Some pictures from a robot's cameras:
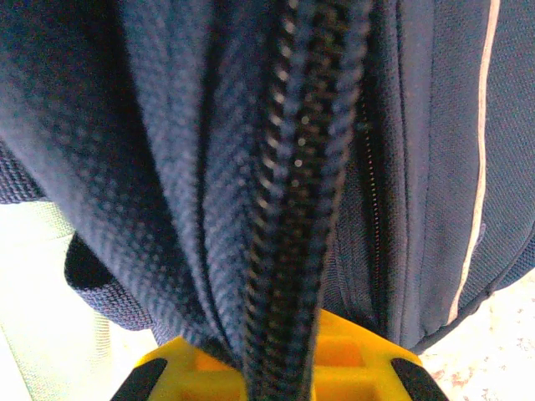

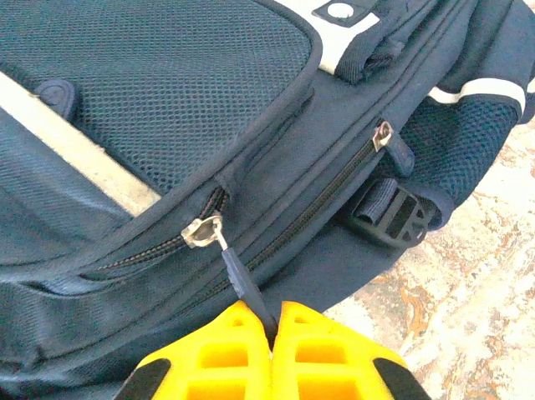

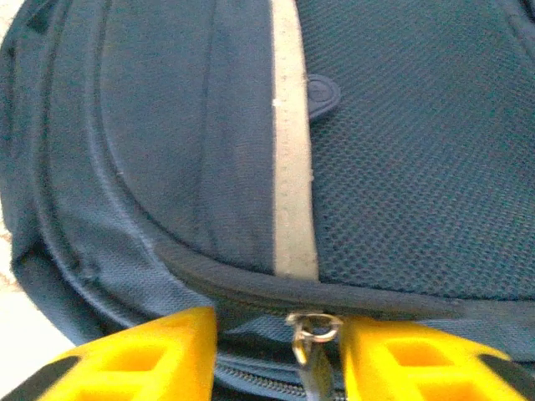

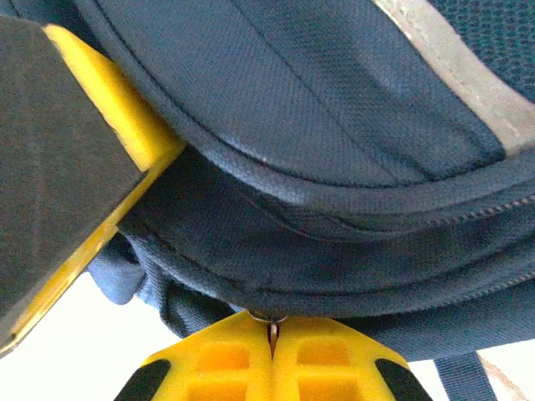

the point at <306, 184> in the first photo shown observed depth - 4.8 cm.
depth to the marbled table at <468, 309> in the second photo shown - 21.2 cm.
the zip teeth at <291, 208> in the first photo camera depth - 4.8 cm.
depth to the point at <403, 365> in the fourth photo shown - 6.1 cm.
